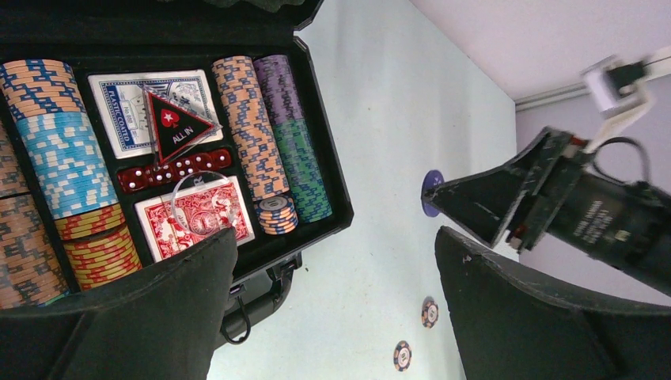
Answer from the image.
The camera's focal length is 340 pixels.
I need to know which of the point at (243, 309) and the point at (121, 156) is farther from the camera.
the point at (243, 309)
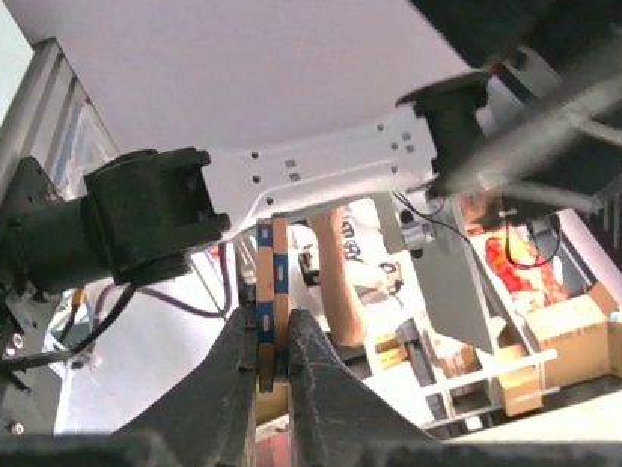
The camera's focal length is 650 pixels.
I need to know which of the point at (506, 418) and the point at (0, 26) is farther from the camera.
the point at (506, 418)
